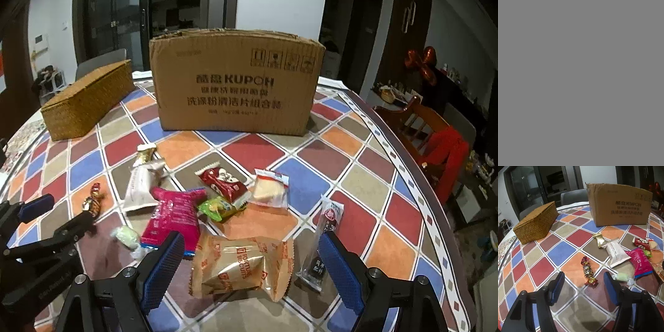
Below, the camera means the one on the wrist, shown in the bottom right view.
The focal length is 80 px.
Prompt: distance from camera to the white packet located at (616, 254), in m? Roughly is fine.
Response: 0.15 m

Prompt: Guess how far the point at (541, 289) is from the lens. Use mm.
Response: 66 mm

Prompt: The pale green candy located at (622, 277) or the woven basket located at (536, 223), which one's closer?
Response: the pale green candy

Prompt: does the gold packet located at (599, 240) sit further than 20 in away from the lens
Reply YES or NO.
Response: NO

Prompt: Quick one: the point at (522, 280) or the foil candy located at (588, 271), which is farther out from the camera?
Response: the point at (522, 280)

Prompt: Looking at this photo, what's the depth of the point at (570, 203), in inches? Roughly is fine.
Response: 35 in

